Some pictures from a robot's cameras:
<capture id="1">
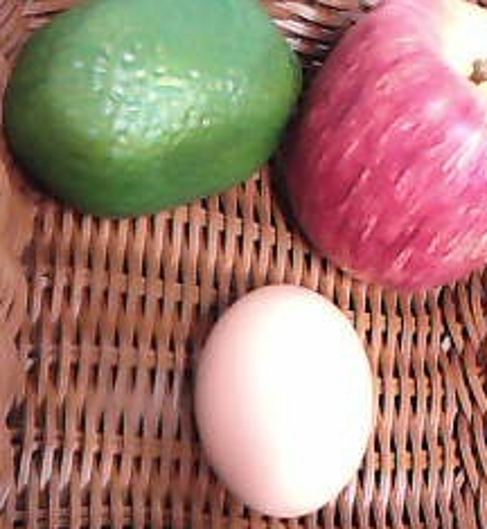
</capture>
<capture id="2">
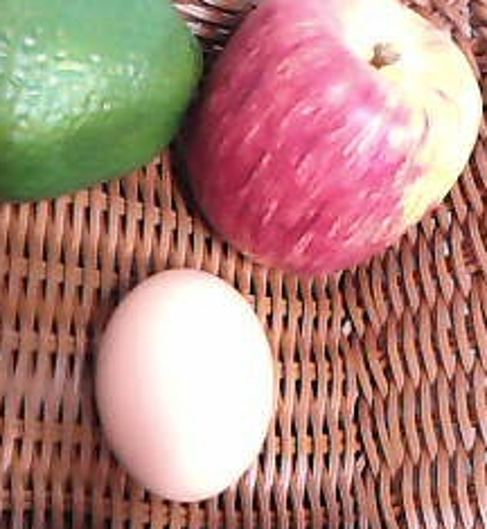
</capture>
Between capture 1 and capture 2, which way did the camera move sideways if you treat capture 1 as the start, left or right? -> right
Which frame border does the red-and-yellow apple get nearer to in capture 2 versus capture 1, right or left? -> left
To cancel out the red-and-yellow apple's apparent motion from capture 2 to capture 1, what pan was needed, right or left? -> right
